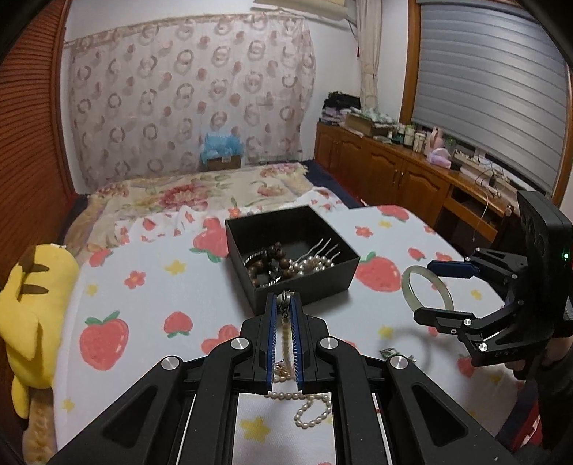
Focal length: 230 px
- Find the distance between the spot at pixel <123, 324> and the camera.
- 20.2 centimetres
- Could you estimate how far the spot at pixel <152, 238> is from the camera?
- 73.9 centimetres
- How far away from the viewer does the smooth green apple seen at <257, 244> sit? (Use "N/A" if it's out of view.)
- N/A
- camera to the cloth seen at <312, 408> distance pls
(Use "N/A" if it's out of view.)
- 15.8 centimetres
